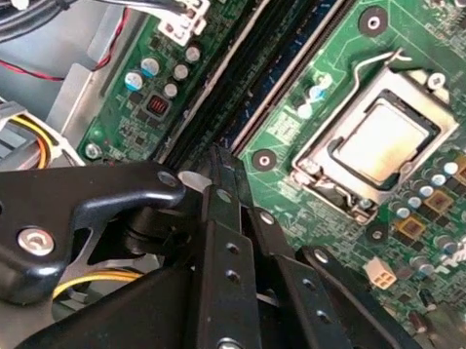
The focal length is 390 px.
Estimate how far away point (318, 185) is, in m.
0.19
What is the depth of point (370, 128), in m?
0.17
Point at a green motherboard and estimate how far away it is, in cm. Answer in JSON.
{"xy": [398, 101], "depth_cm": 17.1}
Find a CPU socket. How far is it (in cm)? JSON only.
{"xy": [382, 133], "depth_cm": 17.6}
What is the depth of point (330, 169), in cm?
18.6
